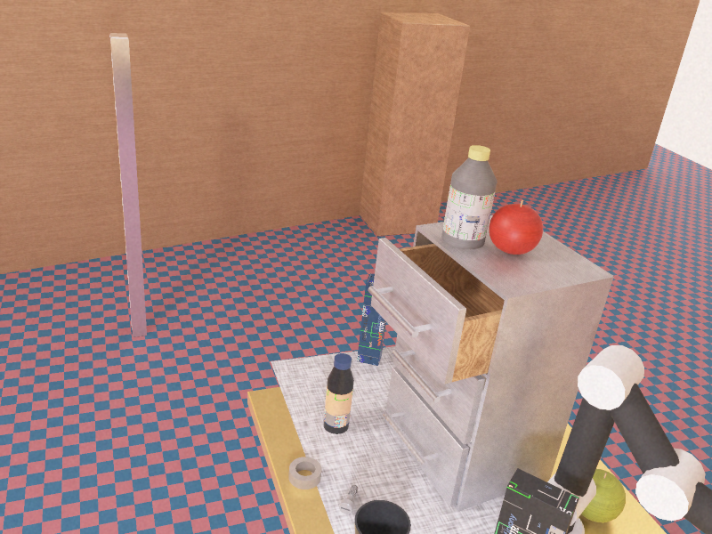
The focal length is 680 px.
Along the viewing direction, how far away is the bolt @ (348, 502)? Round it.

1.0 meters, roughly.

What's the camera's distance to the spot at pixel (599, 410)? Round it.

It's 0.9 meters away.

Range to the spot at pixel (229, 445)? Round it.

Around 2.4 meters.

what is the distance from camera to the spot at pixel (610, 457) minus the distance to the bottle @ (470, 201)
Round it.

1.5 meters behind.

